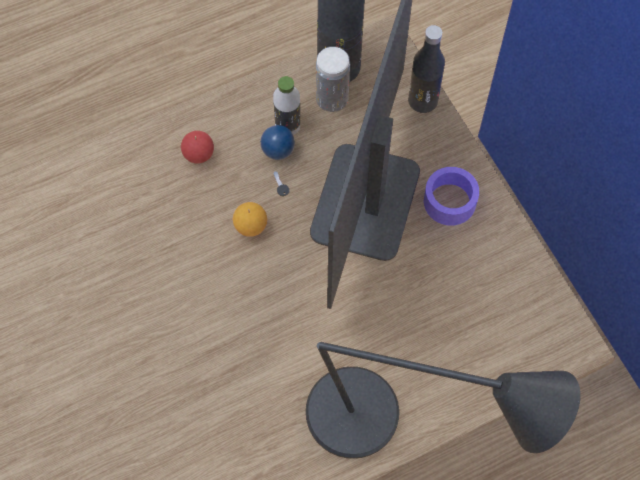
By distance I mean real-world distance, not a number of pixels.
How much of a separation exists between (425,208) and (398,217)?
0.188 feet

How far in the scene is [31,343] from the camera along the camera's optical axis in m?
2.052

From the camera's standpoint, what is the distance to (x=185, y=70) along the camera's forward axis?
3.205m

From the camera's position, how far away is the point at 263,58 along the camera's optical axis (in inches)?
126.89

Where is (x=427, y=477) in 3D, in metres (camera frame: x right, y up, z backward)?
(0.257, -0.568, -2.726)

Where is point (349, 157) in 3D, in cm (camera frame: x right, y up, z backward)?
(5.7, 15.9, -220.2)

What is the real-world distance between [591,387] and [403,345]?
945 mm

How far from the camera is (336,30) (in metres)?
2.117

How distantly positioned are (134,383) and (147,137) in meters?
0.501

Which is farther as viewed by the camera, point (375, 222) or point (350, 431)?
point (375, 222)

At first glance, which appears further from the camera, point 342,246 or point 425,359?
point 425,359

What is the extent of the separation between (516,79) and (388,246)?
0.796 m

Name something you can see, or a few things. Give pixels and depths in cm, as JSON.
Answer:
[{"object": "monitor", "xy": [369, 176], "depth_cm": 201.7}, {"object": "jar", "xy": [332, 79], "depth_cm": 214.5}]

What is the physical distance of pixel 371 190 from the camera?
6.767 ft

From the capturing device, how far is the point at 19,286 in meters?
2.098

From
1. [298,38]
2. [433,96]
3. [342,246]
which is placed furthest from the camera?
[298,38]

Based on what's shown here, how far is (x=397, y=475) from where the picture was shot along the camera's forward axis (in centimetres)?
272.8

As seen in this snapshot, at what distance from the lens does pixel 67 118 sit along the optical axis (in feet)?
10.298
